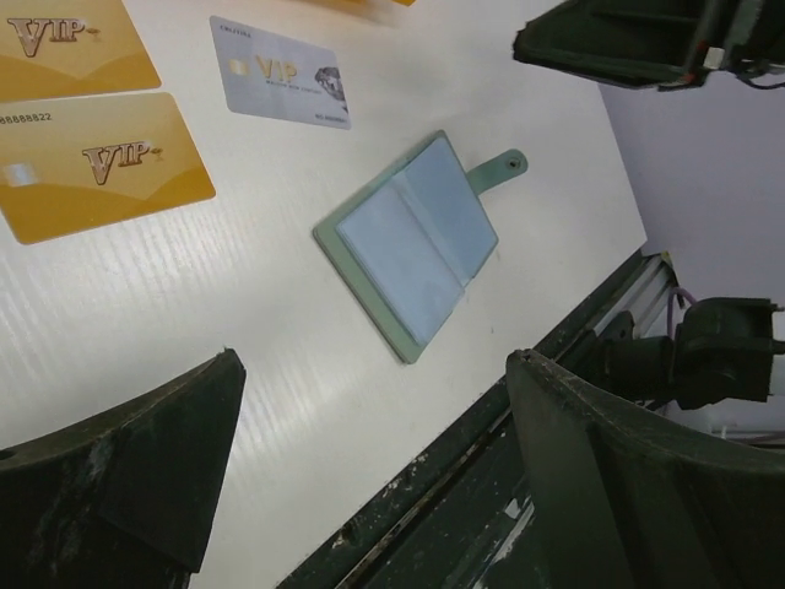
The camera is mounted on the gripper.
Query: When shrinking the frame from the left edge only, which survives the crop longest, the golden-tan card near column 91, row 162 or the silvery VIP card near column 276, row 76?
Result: the silvery VIP card
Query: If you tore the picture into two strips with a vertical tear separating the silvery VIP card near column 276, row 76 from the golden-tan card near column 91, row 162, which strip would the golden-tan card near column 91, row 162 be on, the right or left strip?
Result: left
